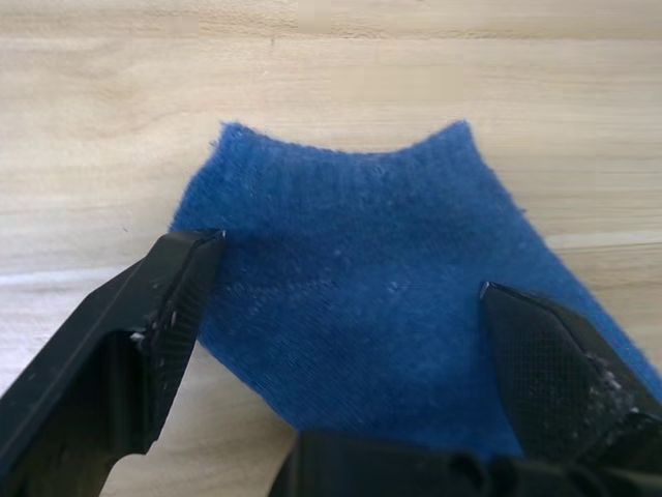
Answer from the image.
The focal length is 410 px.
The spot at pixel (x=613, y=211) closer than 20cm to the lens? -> Yes
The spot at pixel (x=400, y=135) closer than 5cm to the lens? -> No
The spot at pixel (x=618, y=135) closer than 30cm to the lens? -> Yes
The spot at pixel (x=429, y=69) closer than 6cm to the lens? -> No
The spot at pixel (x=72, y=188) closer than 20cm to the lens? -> Yes
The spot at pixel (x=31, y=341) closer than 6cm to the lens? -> No
